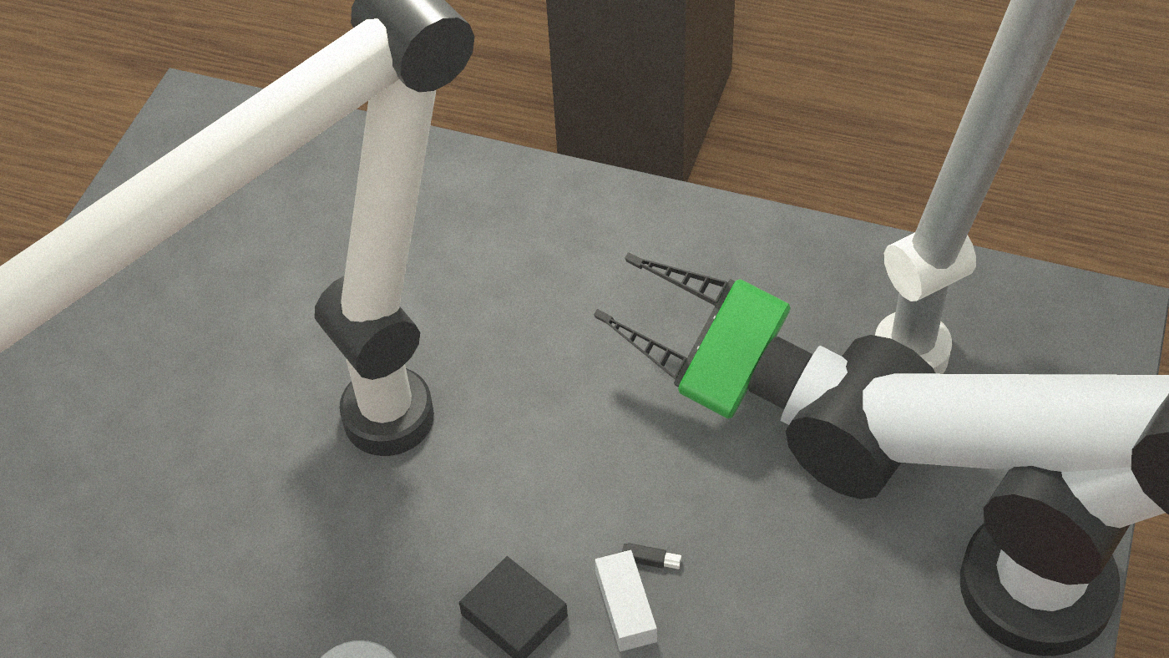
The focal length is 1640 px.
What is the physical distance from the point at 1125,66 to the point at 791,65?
23.08 inches

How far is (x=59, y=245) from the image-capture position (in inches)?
49.07

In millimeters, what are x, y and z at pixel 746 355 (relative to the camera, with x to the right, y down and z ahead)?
(157, 26, 1595)

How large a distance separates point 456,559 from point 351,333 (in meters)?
0.245

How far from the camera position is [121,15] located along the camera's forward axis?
10.110 ft

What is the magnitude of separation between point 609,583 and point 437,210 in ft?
1.736

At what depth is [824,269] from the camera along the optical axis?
5.856 feet

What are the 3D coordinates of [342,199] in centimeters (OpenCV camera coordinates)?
(-27.5, -14.7, 187.2)

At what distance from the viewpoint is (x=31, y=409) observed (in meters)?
1.711

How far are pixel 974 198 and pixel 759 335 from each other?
258 mm

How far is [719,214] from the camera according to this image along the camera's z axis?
6.031 ft

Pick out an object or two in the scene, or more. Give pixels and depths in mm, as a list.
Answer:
- plug (653, 556): 1565 mm

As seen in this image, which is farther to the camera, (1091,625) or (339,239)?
(339,239)

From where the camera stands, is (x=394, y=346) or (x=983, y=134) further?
(x=394, y=346)

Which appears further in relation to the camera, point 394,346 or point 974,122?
point 394,346

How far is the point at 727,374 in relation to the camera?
5.230ft

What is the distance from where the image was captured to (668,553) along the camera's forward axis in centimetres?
157.0

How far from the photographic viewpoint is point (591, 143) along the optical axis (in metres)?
2.733
